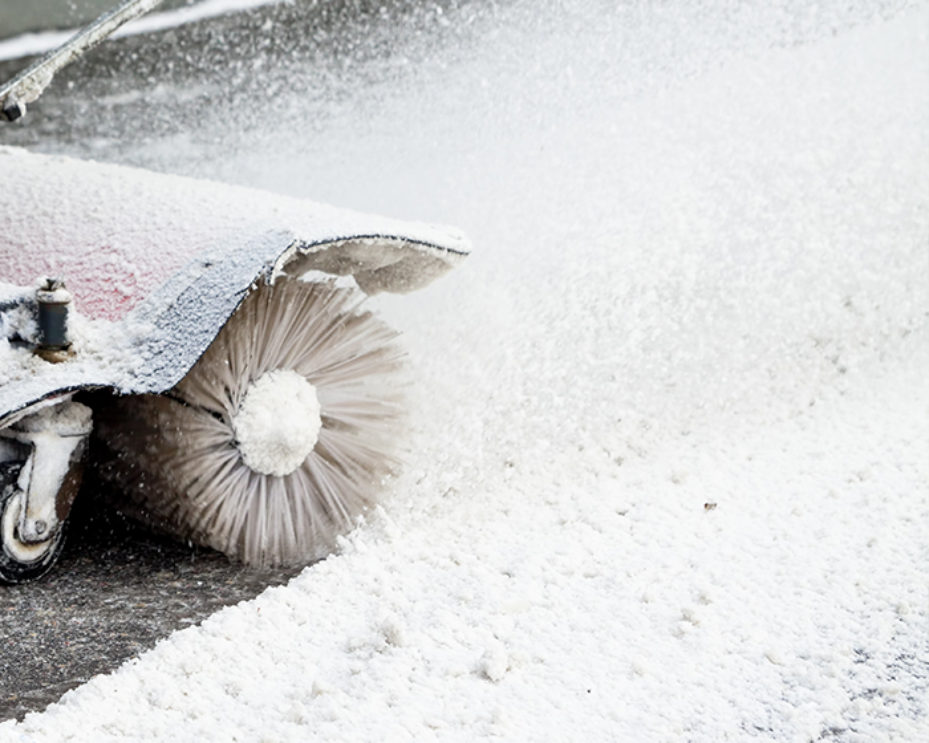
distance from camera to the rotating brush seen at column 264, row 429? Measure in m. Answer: 2.995 meters
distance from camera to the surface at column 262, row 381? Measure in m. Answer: 3.034 meters
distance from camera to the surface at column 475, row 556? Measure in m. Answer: 3.030 meters
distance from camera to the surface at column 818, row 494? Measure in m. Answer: 3.301 meters
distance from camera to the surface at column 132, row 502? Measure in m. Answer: 3.161 meters
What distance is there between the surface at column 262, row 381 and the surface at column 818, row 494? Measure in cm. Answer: 124.4 centimeters
